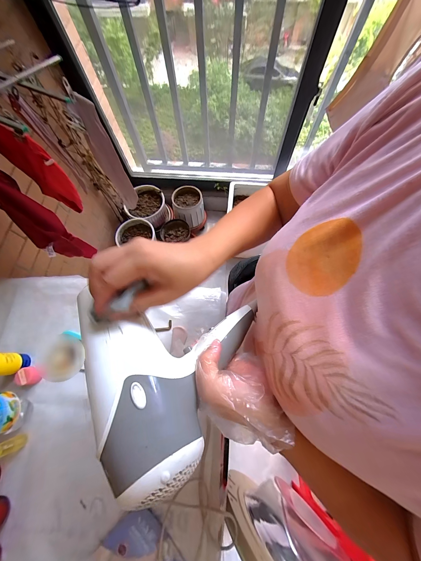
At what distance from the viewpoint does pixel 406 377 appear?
5.19 inches

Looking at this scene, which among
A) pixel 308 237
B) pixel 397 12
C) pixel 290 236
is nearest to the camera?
pixel 308 237

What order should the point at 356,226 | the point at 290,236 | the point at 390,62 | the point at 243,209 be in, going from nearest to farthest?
the point at 356,226 → the point at 290,236 → the point at 243,209 → the point at 390,62

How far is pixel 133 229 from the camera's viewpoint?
4.204ft

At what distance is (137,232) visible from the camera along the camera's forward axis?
1.30 m

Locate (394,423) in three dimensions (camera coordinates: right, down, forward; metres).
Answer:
(0.111, 0.086, 0.131)

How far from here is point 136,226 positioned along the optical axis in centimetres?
127.9

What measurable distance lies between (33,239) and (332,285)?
58.0 centimetres

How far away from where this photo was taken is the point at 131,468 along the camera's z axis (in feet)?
0.52

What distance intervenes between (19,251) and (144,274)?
817 millimetres

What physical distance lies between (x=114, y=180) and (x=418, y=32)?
908 millimetres

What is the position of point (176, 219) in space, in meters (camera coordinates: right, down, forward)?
(-0.209, -0.378, 1.341)

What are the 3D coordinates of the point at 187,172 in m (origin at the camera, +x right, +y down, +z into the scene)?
(-0.147, -0.686, 1.387)

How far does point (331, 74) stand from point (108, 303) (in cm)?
126.8

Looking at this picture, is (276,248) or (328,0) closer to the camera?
(276,248)

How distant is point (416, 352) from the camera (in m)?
0.13

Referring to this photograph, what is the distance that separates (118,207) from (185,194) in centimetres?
41.8

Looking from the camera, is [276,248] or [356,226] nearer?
[356,226]

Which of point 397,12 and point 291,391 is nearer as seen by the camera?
point 291,391

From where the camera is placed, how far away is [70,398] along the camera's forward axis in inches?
16.02

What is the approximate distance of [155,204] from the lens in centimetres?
134.1

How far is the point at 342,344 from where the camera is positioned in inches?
6.38

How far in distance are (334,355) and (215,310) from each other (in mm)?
300
